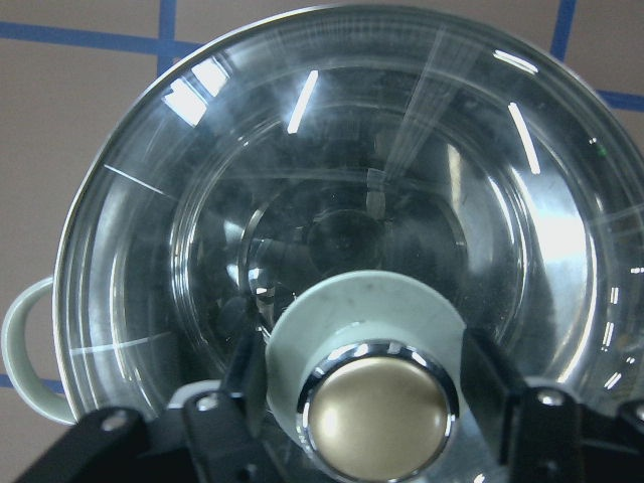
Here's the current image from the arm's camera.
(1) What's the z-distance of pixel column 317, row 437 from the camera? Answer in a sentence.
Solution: The distance between the lens and pixel column 317, row 437 is 128 mm.
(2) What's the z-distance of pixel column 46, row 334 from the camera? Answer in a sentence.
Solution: The distance between the lens and pixel column 46, row 334 is 328 mm.
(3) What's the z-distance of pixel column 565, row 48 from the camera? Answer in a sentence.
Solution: The distance between the lens and pixel column 565, row 48 is 288 mm.
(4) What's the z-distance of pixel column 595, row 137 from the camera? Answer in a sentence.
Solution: The distance between the lens and pixel column 595, row 137 is 170 mm.
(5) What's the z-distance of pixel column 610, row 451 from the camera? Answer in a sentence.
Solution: The distance between the lens and pixel column 610, row 451 is 96 mm.
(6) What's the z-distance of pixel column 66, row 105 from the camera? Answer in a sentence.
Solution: The distance between the lens and pixel column 66, row 105 is 297 mm.
